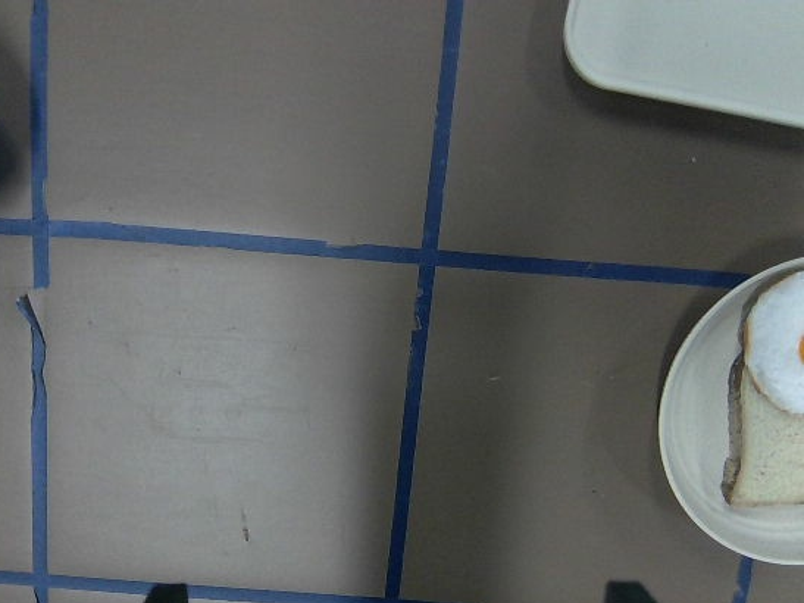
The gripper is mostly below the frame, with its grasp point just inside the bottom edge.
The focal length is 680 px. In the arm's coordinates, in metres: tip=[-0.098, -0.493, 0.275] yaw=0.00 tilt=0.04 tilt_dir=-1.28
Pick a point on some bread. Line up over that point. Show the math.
Bread: at (763, 474)
Spot straight below the gripper: (355, 380)
Offset right in the picture ~ 0.259 m
Offset up in the picture ~ -0.064 m
Picture right, in the arm's axes = (cos(yaw), sin(yaw)) = (cos(0.00), sin(0.00)) = (1.000, 0.000)
Picture up, in the arm's axes = (-sin(yaw), cos(yaw)) = (0.000, 1.000)
Move = offset right * picture right + offset up * picture up = 0.259 * (1.000, 0.000) + (-0.064) * (0.000, 1.000) = (0.259, -0.064) m
New position = tip + move = (-0.098, -0.493) + (0.259, -0.064) = (0.161, -0.557) m
Length of the move = sqrt(0.259**2 + (-0.064)**2) = 0.267 m
Lined up before moving (within 0.02 m)? 0.267 >= 0.02, so no
